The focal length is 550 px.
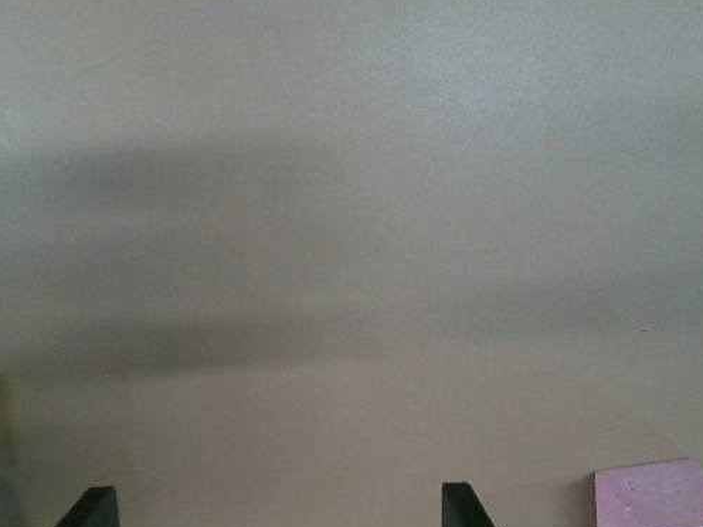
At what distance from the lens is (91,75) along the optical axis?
287 mm

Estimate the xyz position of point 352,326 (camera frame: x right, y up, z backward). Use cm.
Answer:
(0.0, -3.8, -32.9)

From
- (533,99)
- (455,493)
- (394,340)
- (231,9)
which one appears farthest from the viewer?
(394,340)

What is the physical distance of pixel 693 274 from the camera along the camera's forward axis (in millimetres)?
333

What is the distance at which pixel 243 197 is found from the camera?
1.007 ft

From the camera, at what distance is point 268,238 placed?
313 millimetres

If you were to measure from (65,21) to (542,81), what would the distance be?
252 mm

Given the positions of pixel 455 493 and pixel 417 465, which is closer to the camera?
pixel 455 493

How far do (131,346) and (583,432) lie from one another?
0.952 ft

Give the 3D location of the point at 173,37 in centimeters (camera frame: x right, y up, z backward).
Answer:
(-9.3, 11.8, -28.5)

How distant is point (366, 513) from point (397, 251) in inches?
7.09

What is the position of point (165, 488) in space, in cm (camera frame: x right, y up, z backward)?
(-12.3, -14.9, -34.8)

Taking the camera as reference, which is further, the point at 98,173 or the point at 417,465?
the point at 417,465

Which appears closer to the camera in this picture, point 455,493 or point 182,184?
point 455,493

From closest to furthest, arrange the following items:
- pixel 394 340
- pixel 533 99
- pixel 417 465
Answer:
pixel 533 99, pixel 394 340, pixel 417 465

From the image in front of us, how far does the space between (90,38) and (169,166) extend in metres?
0.076

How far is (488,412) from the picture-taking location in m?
0.348

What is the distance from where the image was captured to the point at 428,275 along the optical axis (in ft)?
1.063

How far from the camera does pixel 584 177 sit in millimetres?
316

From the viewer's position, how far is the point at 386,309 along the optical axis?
32.7 cm

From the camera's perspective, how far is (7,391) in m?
0.326

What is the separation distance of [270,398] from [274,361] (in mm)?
25
